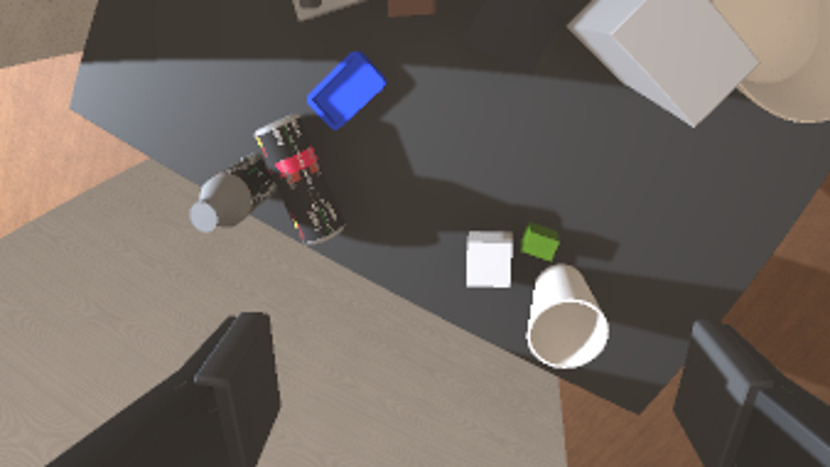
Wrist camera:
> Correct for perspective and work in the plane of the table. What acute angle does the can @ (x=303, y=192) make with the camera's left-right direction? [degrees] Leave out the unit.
69
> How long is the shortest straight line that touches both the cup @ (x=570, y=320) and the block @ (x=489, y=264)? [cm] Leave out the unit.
2.7
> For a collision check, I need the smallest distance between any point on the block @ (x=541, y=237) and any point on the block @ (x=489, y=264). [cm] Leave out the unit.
1.1
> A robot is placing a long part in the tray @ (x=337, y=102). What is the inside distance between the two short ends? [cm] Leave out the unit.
6.6
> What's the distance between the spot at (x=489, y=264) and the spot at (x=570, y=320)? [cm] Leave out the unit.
11.3
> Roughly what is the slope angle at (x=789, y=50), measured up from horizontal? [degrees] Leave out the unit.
0
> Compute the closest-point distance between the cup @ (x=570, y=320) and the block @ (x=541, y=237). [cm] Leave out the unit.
1.6
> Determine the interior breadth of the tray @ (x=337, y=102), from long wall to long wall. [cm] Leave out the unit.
3.8
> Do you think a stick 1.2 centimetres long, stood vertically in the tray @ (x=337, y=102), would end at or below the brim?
No
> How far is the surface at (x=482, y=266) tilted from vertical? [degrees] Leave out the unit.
90
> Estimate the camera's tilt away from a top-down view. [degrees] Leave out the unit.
24
